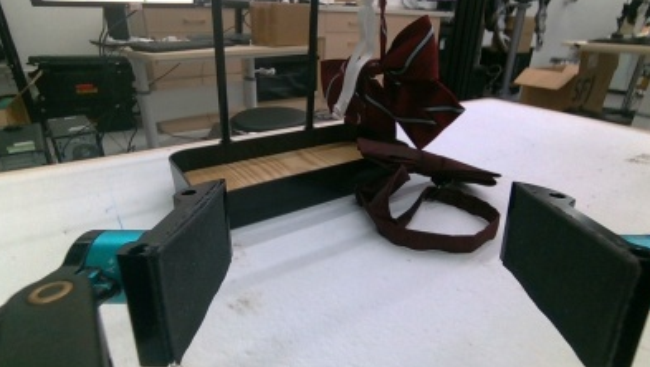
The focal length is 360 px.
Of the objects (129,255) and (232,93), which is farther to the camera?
(232,93)

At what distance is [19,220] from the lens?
262 millimetres

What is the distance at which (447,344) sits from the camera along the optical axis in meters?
0.17

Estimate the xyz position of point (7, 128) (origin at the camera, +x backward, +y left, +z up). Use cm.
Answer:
(-137.3, 120.3, 21.0)

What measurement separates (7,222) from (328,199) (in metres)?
0.23

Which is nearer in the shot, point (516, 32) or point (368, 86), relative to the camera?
point (368, 86)

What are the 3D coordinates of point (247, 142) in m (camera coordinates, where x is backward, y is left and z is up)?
(-0.343, 0.074, 0.039)

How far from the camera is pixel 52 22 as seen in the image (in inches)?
92.99

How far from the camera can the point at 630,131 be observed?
512mm

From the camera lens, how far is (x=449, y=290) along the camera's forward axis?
20.4 centimetres

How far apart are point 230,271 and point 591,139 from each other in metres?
0.50

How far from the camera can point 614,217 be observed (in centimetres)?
28.2

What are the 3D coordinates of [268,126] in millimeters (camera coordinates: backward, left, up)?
(-1250, 194, 198)

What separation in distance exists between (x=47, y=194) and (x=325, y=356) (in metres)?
0.28

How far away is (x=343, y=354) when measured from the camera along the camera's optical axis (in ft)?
0.54

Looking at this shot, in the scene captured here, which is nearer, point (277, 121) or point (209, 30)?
point (277, 121)

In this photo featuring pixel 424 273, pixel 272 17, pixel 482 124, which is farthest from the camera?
pixel 272 17

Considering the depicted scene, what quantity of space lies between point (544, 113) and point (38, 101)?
2710mm

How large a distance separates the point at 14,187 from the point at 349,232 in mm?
287

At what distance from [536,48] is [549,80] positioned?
1.74 metres

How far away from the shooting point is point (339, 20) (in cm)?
281.2

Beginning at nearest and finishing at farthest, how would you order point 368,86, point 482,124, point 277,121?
point 368,86 < point 482,124 < point 277,121

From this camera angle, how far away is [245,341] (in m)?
0.17
